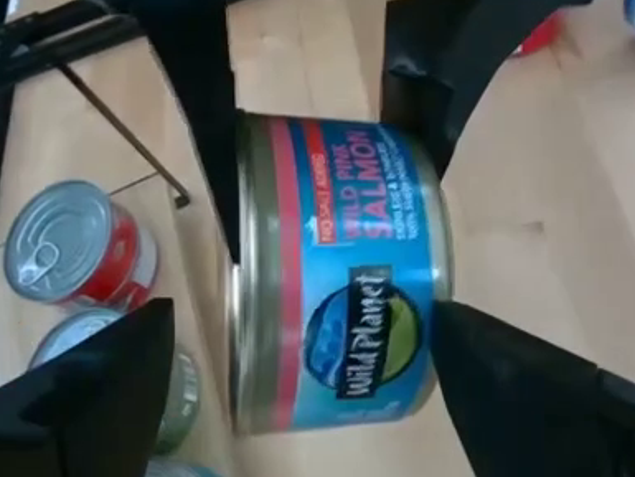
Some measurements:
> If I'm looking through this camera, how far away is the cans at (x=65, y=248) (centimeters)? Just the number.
32.8
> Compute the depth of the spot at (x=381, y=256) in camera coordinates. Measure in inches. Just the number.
4.2
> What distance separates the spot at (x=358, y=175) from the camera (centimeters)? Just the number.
11.2
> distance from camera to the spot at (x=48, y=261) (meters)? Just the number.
0.327
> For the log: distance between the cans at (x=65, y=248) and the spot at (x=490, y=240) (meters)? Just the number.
0.281
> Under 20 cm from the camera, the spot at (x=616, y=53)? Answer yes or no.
no
